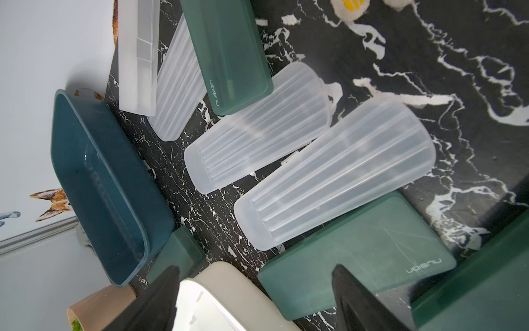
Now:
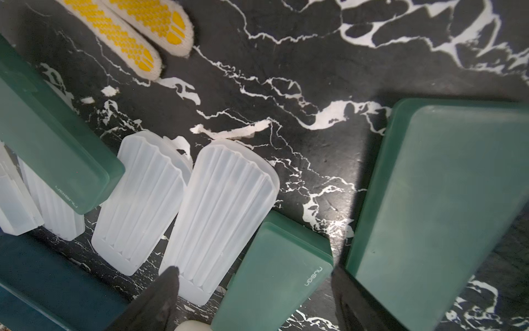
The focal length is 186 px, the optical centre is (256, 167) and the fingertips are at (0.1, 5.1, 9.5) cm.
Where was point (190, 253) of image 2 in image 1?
[278, 198]
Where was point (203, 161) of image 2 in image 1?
[357, 114]
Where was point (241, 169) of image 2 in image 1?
[391, 136]
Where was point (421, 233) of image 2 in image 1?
out of view
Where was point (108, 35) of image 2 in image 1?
out of view
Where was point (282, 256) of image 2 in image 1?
[394, 232]
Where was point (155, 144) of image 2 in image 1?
[312, 81]
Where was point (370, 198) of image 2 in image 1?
out of view
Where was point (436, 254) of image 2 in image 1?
out of view
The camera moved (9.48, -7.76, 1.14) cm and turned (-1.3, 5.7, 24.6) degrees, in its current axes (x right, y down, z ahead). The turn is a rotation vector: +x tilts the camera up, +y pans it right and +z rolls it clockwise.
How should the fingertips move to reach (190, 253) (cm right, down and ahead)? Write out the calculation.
Same point in image 1: (278, 198)
Lens distortion: small
With the camera's turn undone = (278, 198) rotated by (1.3, -5.7, -24.6) degrees = (270, 186)
Disparity in x = 270 - 190 = 80 px
Pixels from centre = 270 - 256 = 14 px
Depth = (focal length * move right - pixels from centre * move ahead) / disparity = (186 * 9.48 - 14 * 1.14) / 80 = (1763.28 - 15.96) / 80 = 1747.32 / 80 = 21.8 cm
Right of the camera ~ -7.7 cm
Down from the camera ~ 9.4 cm
Offset = (right, down, depth) - fingertips = (-7.7, 9.4, 21.8) - (0.1, 5.1, 9.5) = (-7.8, 4.3, 12.3) cm
Is that point where the fingertips would close? no
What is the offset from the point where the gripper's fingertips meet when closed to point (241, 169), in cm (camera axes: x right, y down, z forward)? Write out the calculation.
Same point in image 1: (391, 136)
Lens distortion: small
With the camera's turn undone = (391, 136) rotated by (1.3, -5.7, -24.6) degrees = (342, 87)
Disparity in x = 342 - 241 = 101 px
Pixels from centre = 342 - 256 = 86 px
Depth = (focal length * move right - pixels from centre * move ahead) / disparity = (186 * 9.48 - 86 * 1.14) / 101 = (1763.28 - 98.04) / 101 = 1665.24 / 101 = 16.5 cm
Right of the camera = (x - centre x) * depth / focal length = (241 - 256) * 16.5 / 186 = -1.3 cm
Down from the camera = (y - centre y) * depth / focal length = (169 - 167) * 16.5 / 186 = 0.2 cm
Offset = (right, down, depth) - fingertips = (-1.3, 0.2, 16.5) - (0.1, 5.1, 9.5) = (-1.4, -4.9, 7.0) cm
Is that point where the fingertips would close? no
